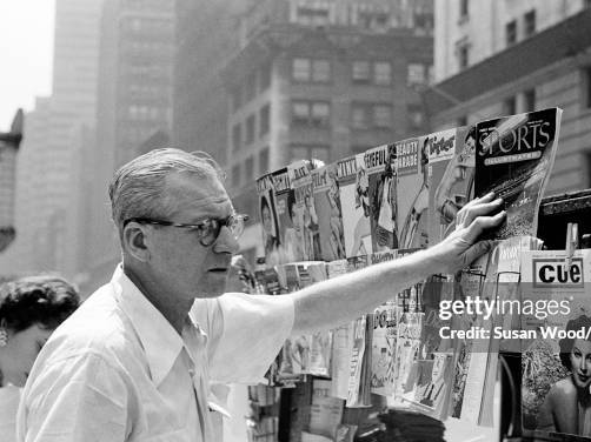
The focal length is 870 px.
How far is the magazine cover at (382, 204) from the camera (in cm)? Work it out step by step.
Opposite edges: (380, 145), (382, 251)
Real size ≈ 37.8 cm
Size in pixels = √((382 − 380)² + (251 − 145)²) = 106 px
Depth = focal length × real size ÷ size in pixels = 870 × 37.8 ÷ 106 = 310.2 cm
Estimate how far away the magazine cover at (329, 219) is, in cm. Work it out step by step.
Opposite edges: (324, 165), (333, 260)
Real size ≈ 39.0 cm
Size in pixels = √((333 − 324)² + (260 − 165)²) = 95 px
Depth = focal length × real size ÷ size in pixels = 870 × 39.0 ÷ 95 = 357.2 cm
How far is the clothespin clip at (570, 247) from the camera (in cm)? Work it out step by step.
Opposite edges: (573, 222), (568, 272)
Real size ≈ 12.7 cm
Size in pixels = √((573 − 568)² + (272 − 222)²) = 50 px
Depth = focal length × real size ÷ size in pixels = 870 × 12.7 ÷ 50 = 221.0 cm
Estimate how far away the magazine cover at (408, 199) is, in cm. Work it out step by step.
Opposite edges: (411, 138), (412, 249)
Real size ≈ 37.5 cm
Size in pixels = √((412 − 411)² + (249 − 138)²) = 111 px
Depth = focal length × real size ÷ size in pixels = 870 × 37.5 ÷ 111 = 293.9 cm
